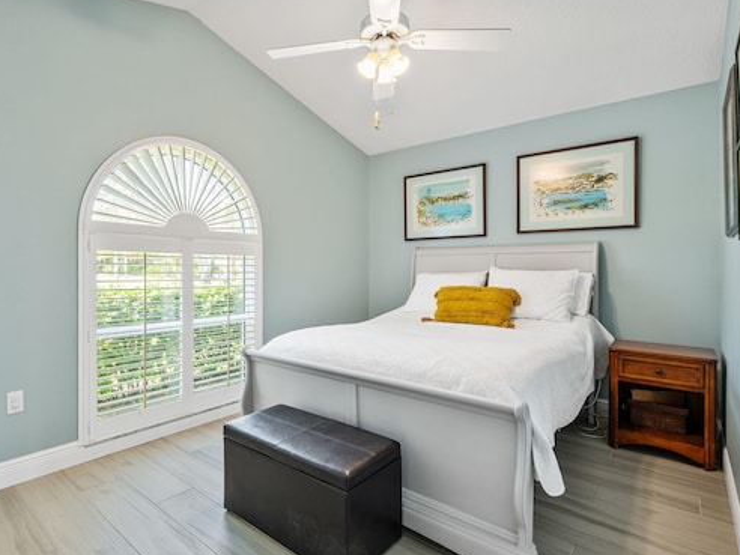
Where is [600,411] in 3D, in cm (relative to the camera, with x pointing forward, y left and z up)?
(352, -176, -104)

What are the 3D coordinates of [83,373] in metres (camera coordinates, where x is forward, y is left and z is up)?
(2.45, 1.75, -0.59)

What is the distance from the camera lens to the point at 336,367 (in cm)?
214

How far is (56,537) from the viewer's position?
1766 mm

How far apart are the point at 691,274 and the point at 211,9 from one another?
3.86 metres

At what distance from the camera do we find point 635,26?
2.75m

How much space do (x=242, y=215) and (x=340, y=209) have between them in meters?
1.23

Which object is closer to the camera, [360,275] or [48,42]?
[48,42]

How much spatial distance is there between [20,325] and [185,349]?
3.28 feet

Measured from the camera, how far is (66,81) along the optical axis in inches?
93.6

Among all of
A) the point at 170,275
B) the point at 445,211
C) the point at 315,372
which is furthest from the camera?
the point at 445,211

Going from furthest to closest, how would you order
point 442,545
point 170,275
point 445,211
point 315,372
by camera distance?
point 445,211
point 170,275
point 315,372
point 442,545

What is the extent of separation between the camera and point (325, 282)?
4.18 meters

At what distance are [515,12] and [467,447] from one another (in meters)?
2.53

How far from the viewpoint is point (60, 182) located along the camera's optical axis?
7.74ft

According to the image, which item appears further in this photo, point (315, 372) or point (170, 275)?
point (170, 275)

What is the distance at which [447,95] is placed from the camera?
11.8ft

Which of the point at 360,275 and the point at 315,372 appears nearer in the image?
the point at 315,372

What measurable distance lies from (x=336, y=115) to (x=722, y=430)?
365 cm

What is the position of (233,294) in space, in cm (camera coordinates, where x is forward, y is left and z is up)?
(330, 108, -13)

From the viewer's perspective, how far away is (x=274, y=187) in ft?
12.0

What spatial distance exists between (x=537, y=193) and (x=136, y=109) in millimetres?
3153

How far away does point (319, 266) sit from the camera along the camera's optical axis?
4108 millimetres
